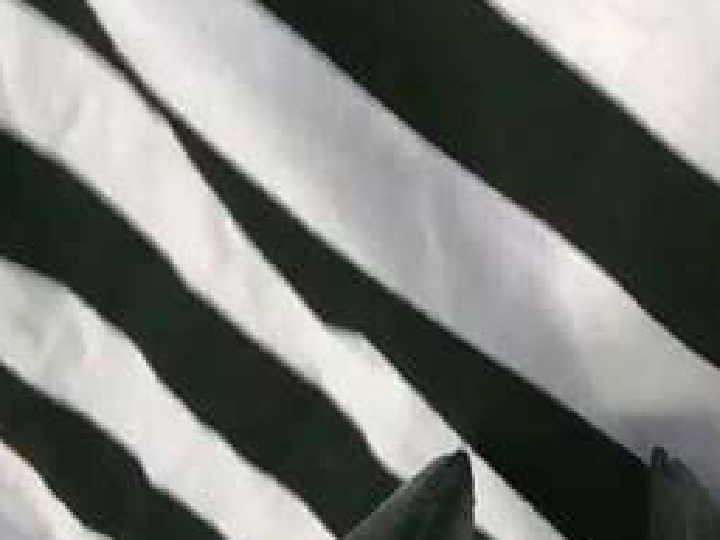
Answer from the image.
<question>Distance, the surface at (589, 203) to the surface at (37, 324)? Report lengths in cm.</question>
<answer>10.7 cm</answer>
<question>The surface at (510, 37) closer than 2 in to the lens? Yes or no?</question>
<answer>no</answer>
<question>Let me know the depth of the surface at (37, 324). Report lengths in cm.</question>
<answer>20.3 cm</answer>
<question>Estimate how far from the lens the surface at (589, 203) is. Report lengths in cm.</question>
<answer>13.6 cm</answer>
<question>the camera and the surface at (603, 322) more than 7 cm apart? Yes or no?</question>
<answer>yes</answer>
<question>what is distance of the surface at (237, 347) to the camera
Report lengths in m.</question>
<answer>0.180 m</answer>
